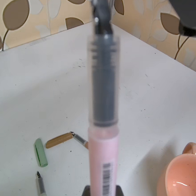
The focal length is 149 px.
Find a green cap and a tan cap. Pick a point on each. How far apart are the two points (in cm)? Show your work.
Green cap: at (41, 152), depth ≈ 31.0 cm
Tan cap: at (58, 140), depth ≈ 32.6 cm
Gap across the image ≈ 3.7 cm
Depth gap = 32.6 − 31.0 = 1.6 cm
Total distance = √(gap across the image² + depth gap²) = √(3.7² + 1.6²) = 4.0 cm
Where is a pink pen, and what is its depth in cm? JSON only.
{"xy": [103, 161], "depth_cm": 5.6}
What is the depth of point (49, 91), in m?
0.420
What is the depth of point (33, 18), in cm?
54.9
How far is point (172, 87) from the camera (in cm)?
48.3
